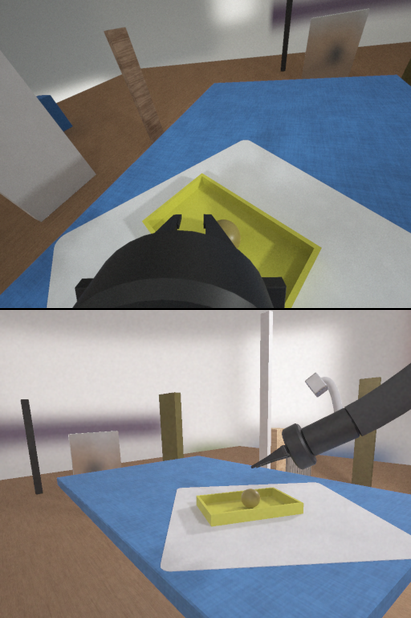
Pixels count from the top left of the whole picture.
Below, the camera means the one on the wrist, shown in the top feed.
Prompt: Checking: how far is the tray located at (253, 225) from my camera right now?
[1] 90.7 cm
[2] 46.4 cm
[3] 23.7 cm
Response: 3

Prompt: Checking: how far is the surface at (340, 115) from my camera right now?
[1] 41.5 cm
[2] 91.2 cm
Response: 1

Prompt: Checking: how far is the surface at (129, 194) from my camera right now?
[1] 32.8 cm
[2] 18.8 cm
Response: 1

